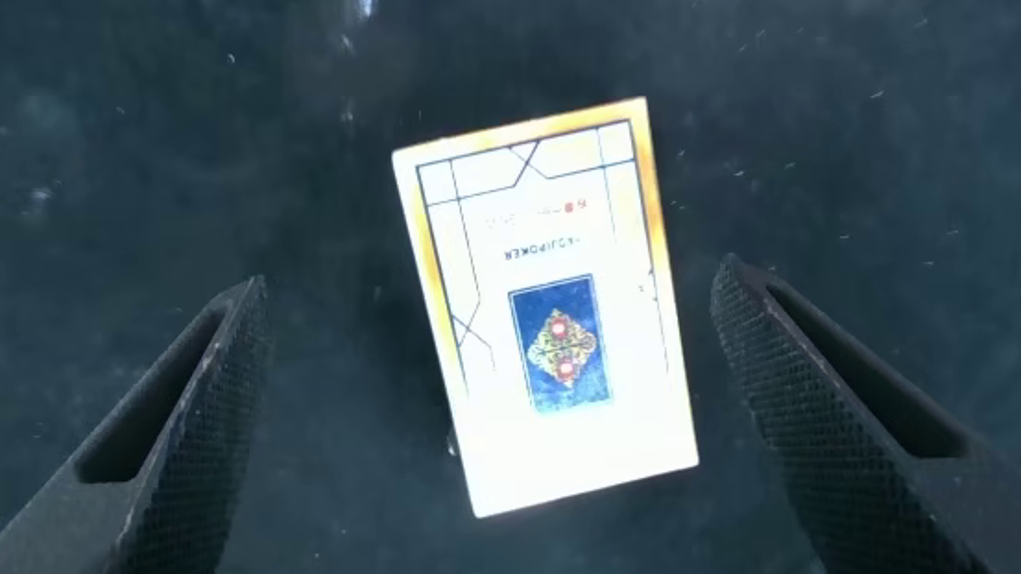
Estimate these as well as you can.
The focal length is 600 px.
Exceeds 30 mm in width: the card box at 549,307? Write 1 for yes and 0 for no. 1
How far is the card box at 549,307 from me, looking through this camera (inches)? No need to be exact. 6 in
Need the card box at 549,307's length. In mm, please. 92 mm
